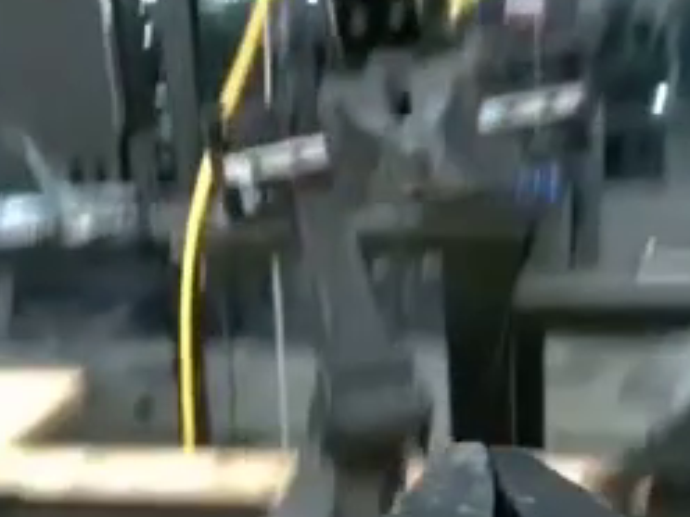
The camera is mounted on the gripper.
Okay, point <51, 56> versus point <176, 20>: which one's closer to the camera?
Point <176, 20>

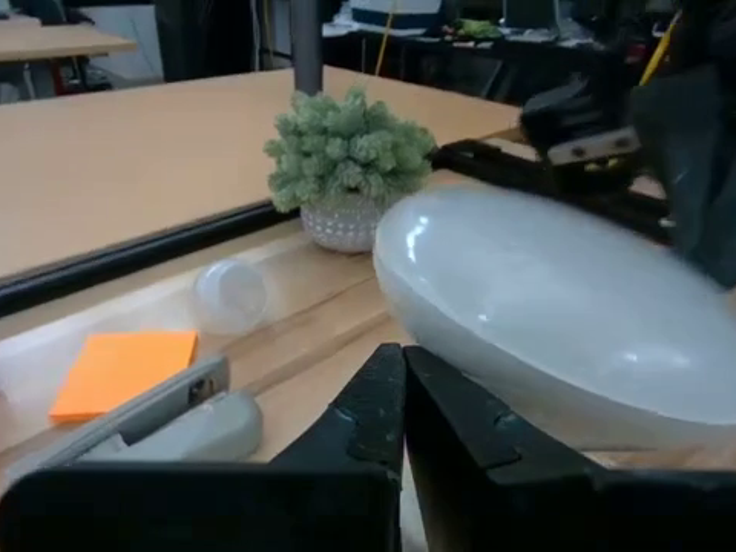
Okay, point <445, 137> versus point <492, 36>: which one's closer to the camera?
Point <445, 137>

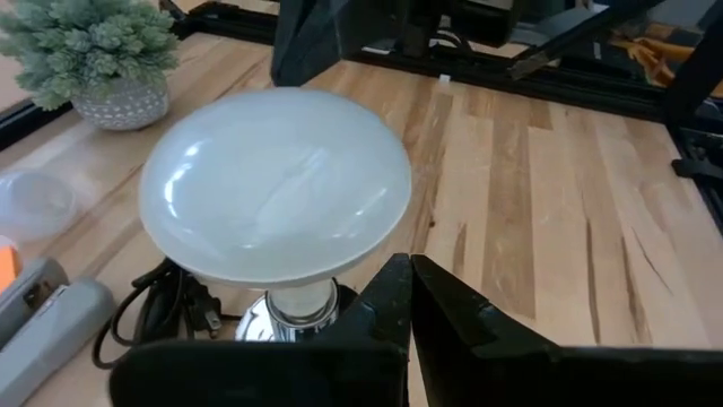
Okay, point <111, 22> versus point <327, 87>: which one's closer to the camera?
Point <111, 22>

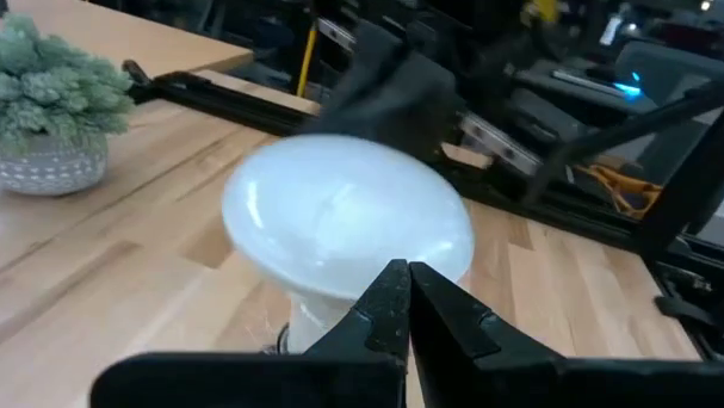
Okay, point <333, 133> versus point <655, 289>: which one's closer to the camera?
Point <333, 133>

